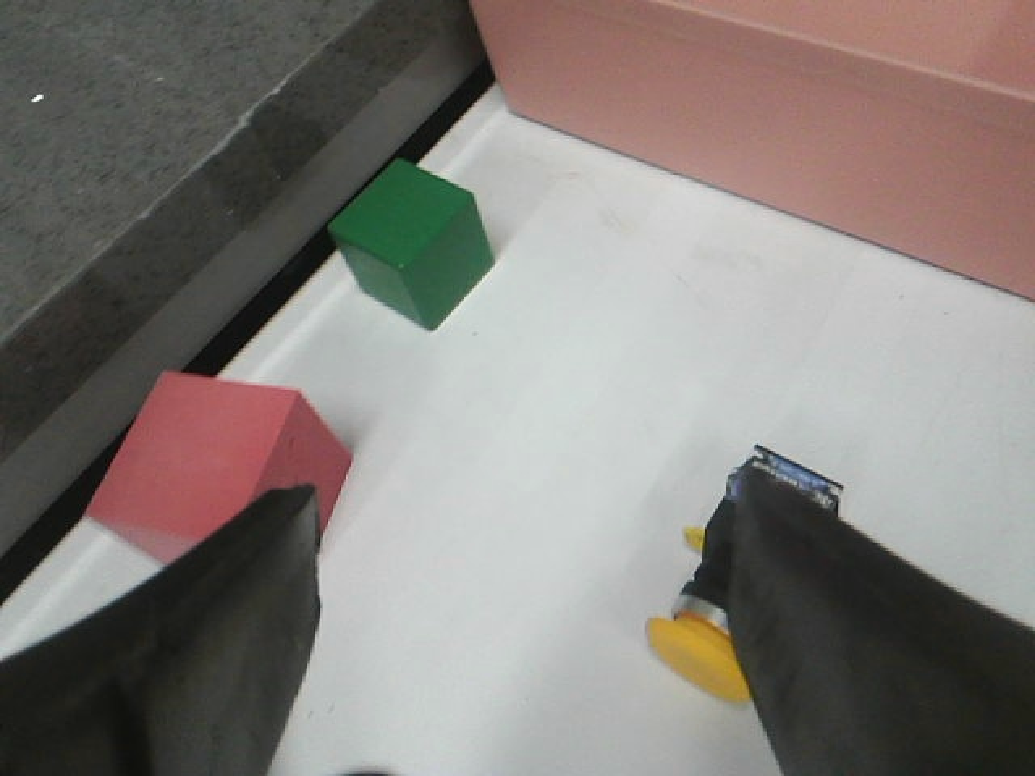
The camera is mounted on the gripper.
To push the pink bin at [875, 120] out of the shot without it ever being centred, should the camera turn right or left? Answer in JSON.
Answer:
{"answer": "left"}
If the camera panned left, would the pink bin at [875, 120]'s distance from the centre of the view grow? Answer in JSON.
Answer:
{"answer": "yes"}
